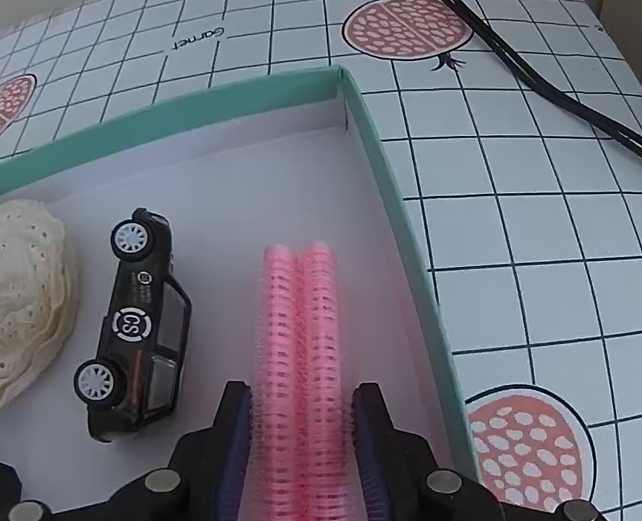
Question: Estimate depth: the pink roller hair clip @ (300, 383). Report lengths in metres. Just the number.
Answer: 0.117

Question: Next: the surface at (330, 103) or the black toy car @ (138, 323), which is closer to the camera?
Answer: black toy car @ (138, 323)

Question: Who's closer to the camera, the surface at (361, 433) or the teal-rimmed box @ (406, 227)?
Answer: surface at (361, 433)

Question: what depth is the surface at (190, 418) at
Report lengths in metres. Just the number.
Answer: 0.131

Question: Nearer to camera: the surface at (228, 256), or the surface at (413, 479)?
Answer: surface at (413, 479)

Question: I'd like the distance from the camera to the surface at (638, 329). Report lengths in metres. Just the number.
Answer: 0.132

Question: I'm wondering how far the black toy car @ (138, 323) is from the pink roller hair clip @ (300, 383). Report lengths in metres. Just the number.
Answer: 0.047

